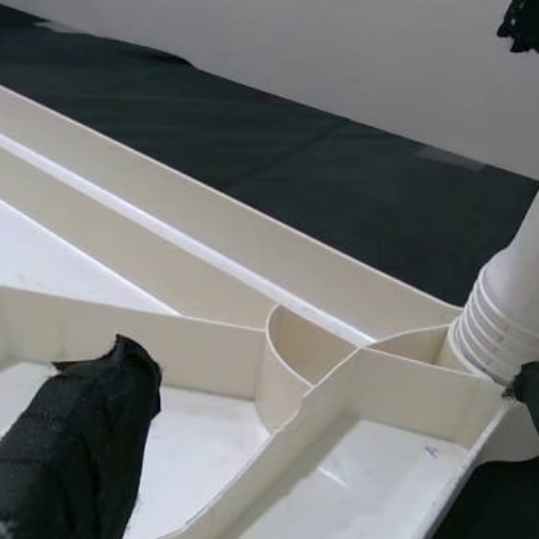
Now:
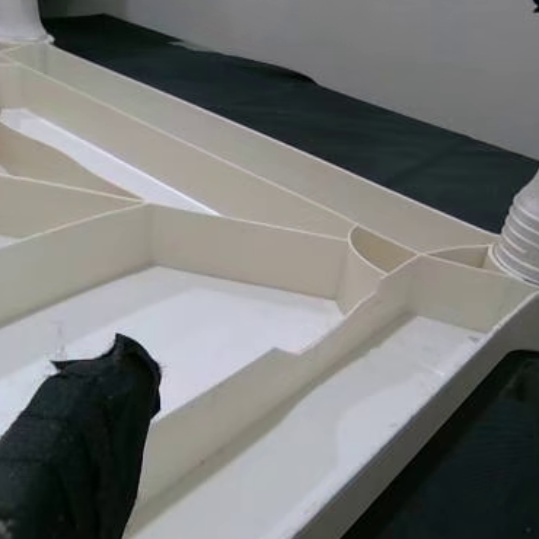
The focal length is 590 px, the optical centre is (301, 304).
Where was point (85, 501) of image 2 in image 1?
on the gripper
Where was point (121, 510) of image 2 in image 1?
on the gripper
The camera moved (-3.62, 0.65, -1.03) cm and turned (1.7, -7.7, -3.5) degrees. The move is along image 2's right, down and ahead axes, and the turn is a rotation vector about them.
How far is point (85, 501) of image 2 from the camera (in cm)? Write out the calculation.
Same point in image 1: it moves with the camera, so can't triangulate
Depth by eye ≈ 7.1 cm
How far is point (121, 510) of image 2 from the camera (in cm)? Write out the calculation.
Same point in image 1: it moves with the camera, so can't triangulate
Depth by eye ≈ 8.6 cm
